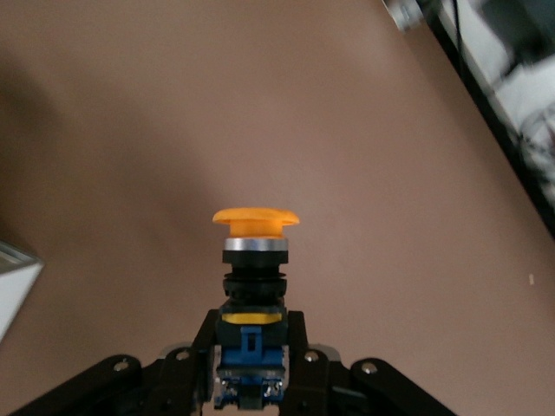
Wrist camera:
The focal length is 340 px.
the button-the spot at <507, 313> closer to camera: button
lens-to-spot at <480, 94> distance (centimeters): 45.1
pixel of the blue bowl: No blue bowl visible.
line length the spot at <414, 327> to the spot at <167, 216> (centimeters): 36.5
